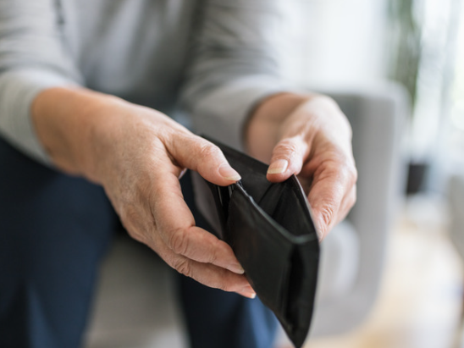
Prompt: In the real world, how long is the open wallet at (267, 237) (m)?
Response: 0.126 m

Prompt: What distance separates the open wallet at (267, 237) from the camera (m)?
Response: 0.395 m

